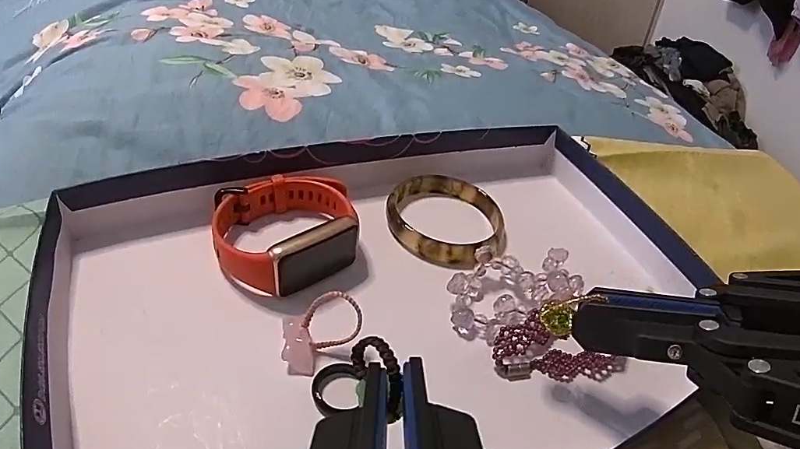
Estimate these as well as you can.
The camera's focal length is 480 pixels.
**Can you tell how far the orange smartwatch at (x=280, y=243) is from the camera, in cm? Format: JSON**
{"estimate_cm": 18.5}

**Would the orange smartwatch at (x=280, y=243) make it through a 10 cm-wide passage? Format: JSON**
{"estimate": true}

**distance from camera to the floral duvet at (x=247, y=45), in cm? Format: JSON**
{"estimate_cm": 53.4}

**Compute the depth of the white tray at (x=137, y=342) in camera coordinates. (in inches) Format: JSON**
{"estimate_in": 6.7}

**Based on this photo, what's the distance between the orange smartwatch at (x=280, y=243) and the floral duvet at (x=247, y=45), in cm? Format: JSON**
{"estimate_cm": 45.0}

